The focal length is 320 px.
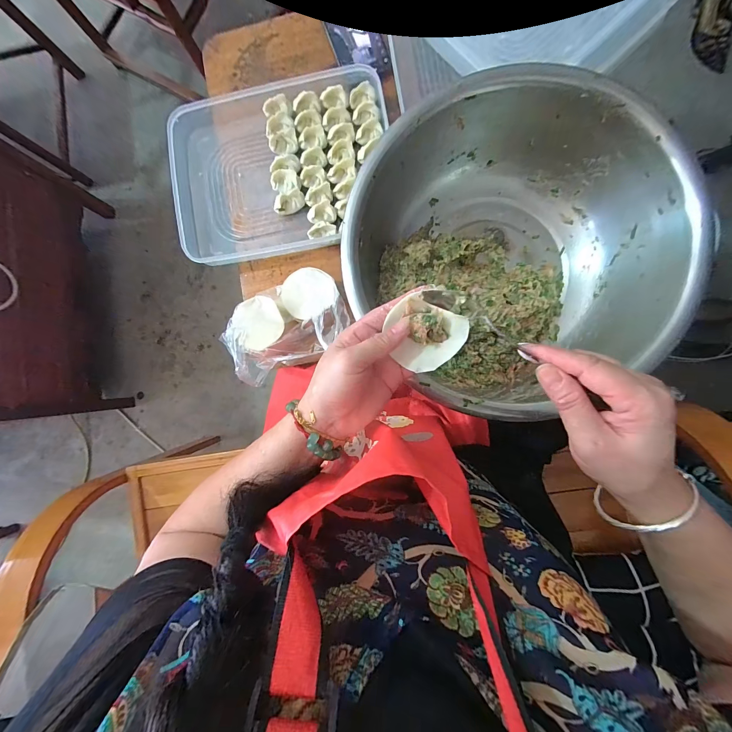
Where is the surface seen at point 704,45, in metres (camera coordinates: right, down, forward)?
(1.077, -1.022, 1.003)

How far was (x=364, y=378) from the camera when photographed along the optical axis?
267 millimetres

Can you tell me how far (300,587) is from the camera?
16.6 centimetres

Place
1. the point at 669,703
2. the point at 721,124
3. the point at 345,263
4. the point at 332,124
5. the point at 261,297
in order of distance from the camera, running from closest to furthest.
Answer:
the point at 669,703 → the point at 345,263 → the point at 261,297 → the point at 332,124 → the point at 721,124

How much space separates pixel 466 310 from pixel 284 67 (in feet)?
1.858

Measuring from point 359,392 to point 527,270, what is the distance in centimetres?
35.1

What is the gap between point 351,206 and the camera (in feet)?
1.200

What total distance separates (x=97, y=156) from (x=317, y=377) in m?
1.568

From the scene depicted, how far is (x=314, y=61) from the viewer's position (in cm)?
51.3

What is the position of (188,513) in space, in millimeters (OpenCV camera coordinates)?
(-179, 148, 318)

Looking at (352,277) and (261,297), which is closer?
(352,277)

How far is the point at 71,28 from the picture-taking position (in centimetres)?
103.6

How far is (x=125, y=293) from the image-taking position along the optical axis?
1.138m

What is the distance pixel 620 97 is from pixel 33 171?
1.250 m

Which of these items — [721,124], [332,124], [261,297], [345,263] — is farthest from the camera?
[721,124]

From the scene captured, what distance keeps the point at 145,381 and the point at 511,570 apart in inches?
49.54

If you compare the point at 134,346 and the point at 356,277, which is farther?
the point at 134,346

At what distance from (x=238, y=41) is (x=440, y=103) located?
0.431 meters

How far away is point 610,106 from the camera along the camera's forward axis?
34.9 centimetres

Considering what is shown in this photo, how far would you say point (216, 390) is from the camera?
41.41 inches

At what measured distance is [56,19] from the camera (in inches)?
39.30

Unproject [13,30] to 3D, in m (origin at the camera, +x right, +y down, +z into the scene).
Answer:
(-1.194, -1.137, 1.069)
